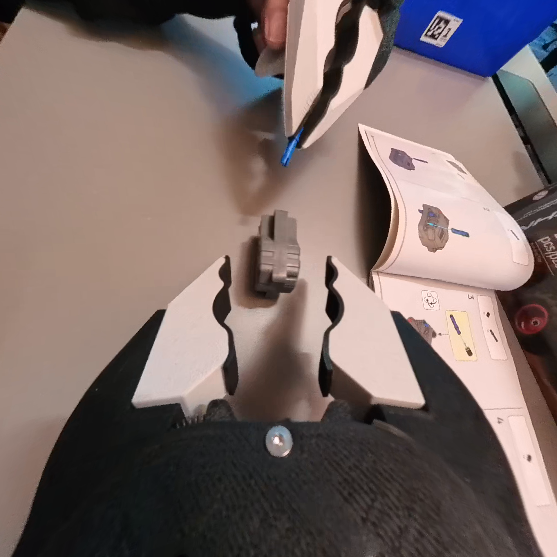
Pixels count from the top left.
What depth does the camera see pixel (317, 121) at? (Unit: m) Approximately 0.130 m
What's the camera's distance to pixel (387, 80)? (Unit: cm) Approximately 29.9 cm
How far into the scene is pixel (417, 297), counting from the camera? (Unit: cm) Approximately 19.2 cm
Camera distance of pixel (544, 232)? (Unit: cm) Approximately 18.8 cm
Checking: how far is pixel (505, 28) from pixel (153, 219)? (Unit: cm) Approximately 51.3 cm
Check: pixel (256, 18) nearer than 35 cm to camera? Yes
